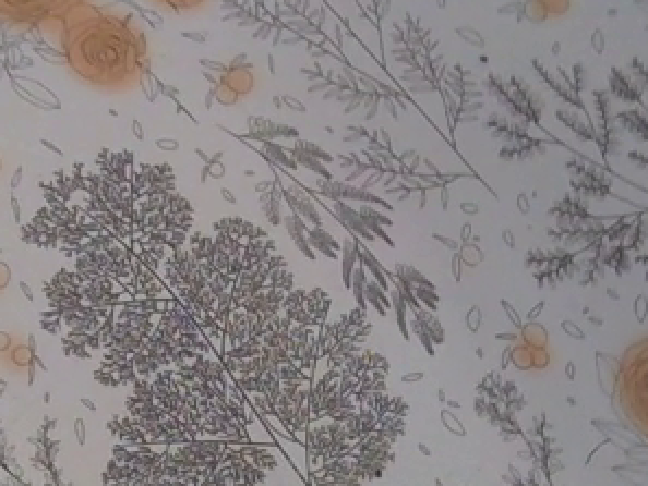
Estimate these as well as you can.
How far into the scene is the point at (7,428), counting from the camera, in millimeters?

The point at (7,428) sits about 301 mm away.

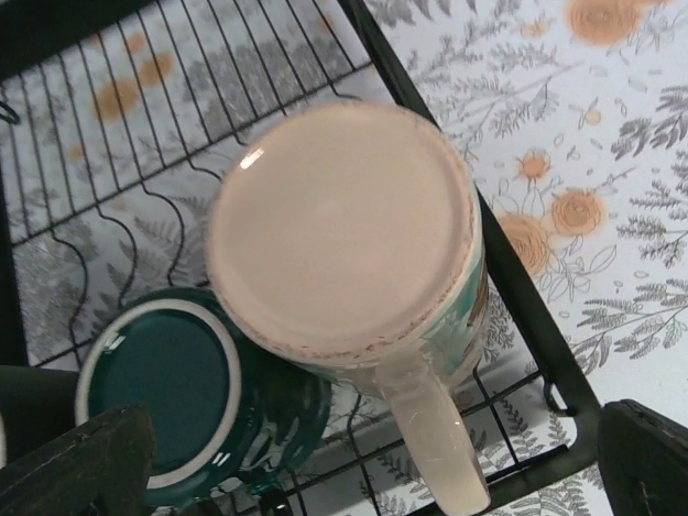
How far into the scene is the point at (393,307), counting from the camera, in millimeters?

The point at (393,307) sits about 113 mm away.

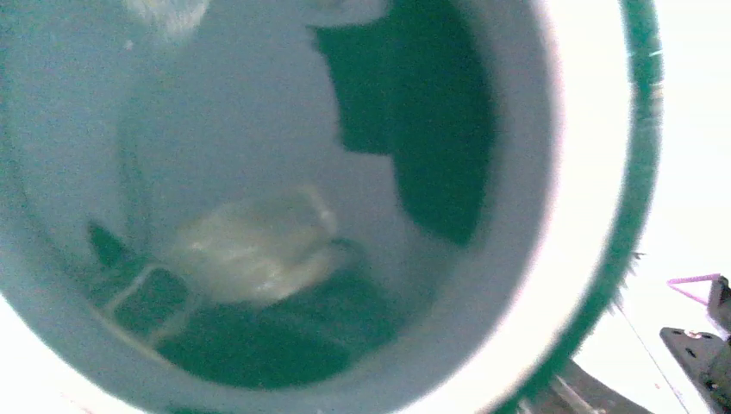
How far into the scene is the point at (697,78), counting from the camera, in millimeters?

The point at (697,78) sits about 552 mm away.

